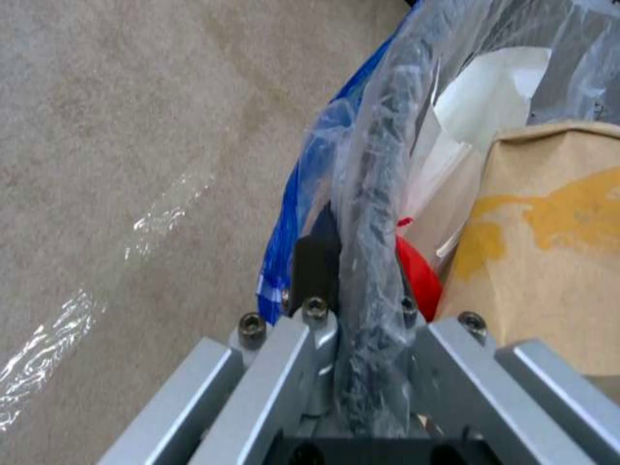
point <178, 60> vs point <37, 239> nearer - point <37, 239>
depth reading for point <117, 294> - 42.3cm
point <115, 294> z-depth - 42.3cm
